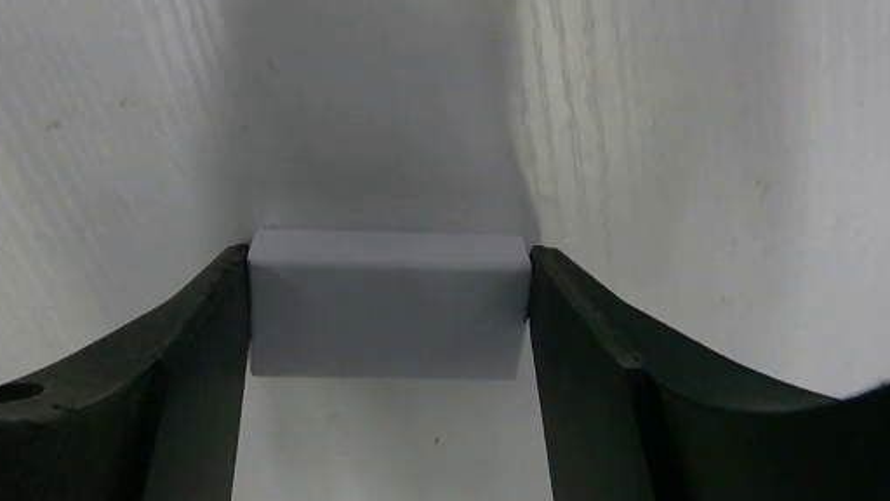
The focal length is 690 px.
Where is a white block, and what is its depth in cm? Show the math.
Pixel: (346, 301)
Edges: (388, 377), (389, 234)
Apparent span = √((389 − 388)² + (377 − 234)²) = 143 px
Actual span ≈ 3.0 cm
Depth = focal length × actual span ÷ apparent span = 690 × 3.0 ÷ 143 = 14.5 cm
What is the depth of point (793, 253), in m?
0.15
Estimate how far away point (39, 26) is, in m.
0.13
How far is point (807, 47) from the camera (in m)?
0.14
